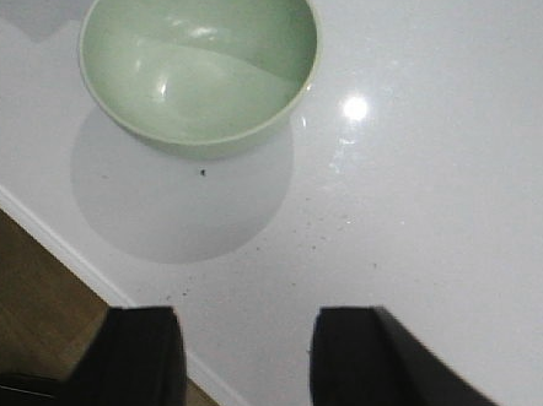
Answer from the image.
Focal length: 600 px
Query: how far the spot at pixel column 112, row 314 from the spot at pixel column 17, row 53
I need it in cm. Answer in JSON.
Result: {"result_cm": 34.2}
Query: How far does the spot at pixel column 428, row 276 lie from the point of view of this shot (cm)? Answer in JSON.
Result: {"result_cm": 34.3}
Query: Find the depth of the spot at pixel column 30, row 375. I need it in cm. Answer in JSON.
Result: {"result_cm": 100.3}
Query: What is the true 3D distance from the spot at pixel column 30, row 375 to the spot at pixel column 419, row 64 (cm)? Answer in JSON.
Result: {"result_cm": 87.1}
